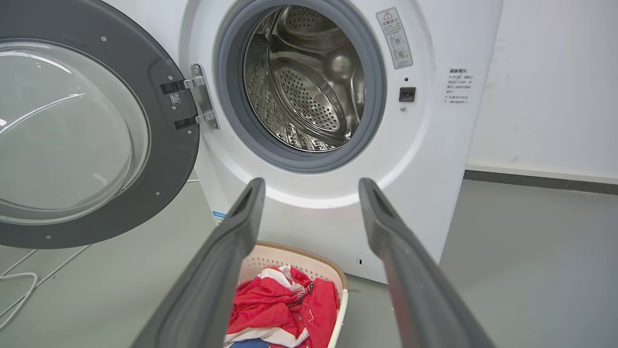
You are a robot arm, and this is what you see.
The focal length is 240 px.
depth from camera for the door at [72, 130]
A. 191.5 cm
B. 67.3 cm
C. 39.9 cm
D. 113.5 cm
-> C
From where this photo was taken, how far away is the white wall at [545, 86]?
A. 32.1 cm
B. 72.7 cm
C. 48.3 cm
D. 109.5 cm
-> B
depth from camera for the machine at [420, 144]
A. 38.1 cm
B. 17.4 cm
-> A
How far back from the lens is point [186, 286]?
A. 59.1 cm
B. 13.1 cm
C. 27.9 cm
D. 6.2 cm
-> D
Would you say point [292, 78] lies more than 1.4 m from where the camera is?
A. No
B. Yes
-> A
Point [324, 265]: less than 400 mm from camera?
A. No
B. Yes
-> A
